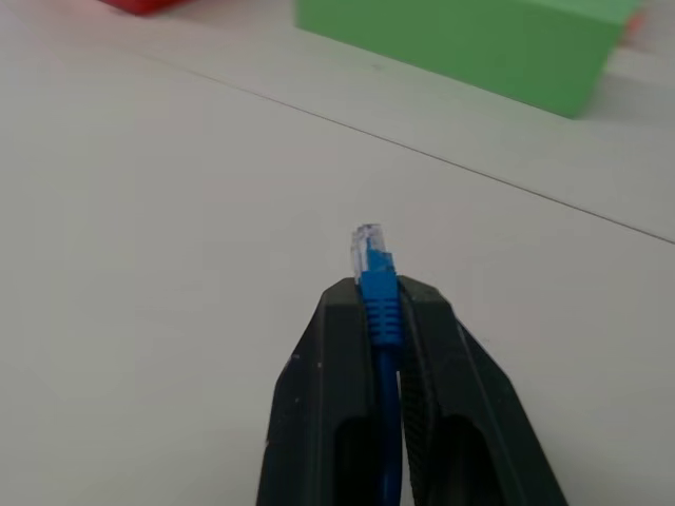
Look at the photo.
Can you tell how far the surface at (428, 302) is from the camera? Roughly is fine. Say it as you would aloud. eight centimetres
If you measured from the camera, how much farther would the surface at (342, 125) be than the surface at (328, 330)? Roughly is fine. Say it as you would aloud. sixteen centimetres
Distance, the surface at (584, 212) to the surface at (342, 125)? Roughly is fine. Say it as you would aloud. thirteen centimetres
